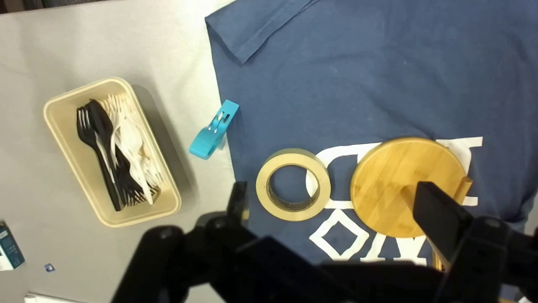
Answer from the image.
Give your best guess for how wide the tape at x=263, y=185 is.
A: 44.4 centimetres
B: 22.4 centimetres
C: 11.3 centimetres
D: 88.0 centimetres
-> C
